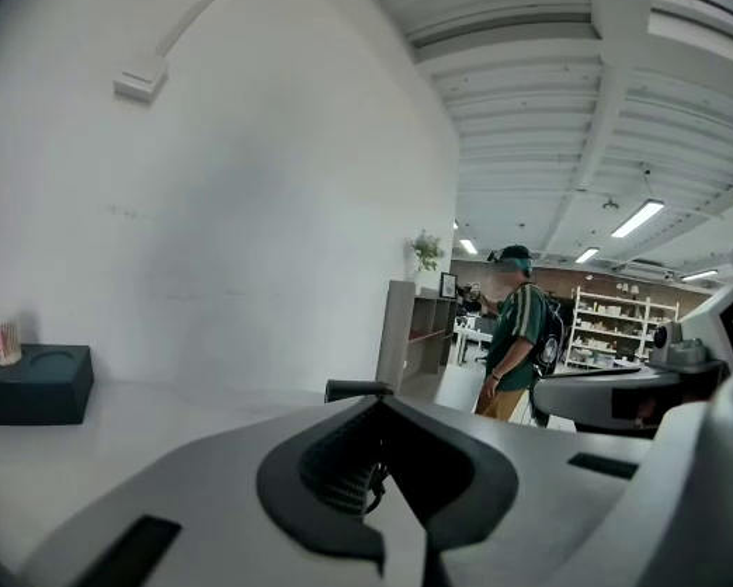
The z-distance from the camera to the spot at x=228, y=315 is 45.1 cm.
The distance separating the spot at x=532, y=236 and the spot at x=214, y=131 is roughly 502.9 cm.
The photo places the spot at x=441, y=108 at a depth of 129.5 cm.
Measured in 3D, the distance from the spot at x=572, y=252 to the spot at x=228, y=315 is 591.7 cm.
The photo places the spot at x=532, y=236 at a depth of 358.4 cm.
The range from the camera to the spot at x=296, y=214 is 55.7 cm.
Of the pair the spot at x=214, y=131 and the spot at x=572, y=252, the one farther out is the spot at x=572, y=252.
